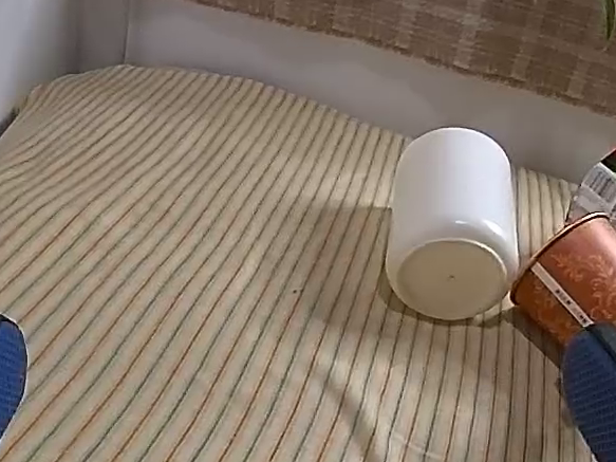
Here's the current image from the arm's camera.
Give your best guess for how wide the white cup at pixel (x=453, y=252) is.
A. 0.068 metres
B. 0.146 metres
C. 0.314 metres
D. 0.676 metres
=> A
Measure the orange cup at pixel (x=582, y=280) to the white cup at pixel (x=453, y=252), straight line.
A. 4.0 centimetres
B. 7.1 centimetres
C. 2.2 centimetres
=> B
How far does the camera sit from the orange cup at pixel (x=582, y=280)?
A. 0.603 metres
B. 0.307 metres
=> B
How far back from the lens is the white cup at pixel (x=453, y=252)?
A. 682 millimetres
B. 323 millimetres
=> B
